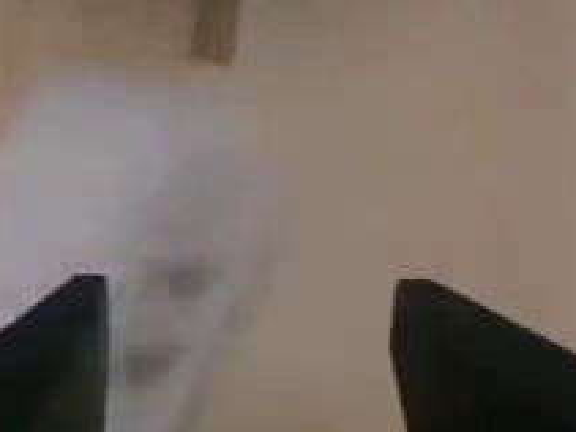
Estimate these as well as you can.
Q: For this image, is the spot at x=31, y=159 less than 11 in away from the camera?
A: yes
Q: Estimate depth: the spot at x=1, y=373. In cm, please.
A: 7.5 cm
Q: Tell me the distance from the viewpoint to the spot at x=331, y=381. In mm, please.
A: 159 mm
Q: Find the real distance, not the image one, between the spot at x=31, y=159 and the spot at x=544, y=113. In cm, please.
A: 10.0 cm
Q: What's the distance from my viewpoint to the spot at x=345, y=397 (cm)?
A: 15.8 cm
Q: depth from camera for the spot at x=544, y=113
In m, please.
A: 0.178 m
